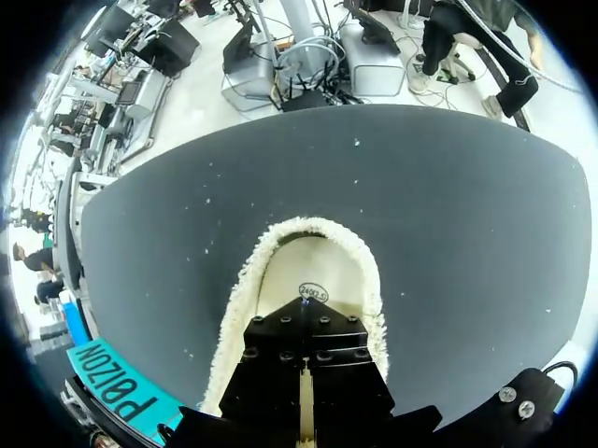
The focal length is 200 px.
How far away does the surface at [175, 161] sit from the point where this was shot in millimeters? 162
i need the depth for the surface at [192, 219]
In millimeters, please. 154
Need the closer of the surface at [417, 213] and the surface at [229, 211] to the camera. surface at [417, 213]
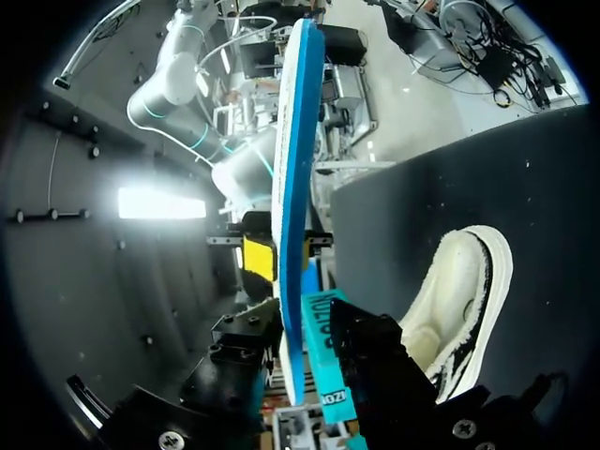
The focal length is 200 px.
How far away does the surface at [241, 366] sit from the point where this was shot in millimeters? 60
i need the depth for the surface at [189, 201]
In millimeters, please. 2656
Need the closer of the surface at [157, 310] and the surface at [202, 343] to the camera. surface at [157, 310]
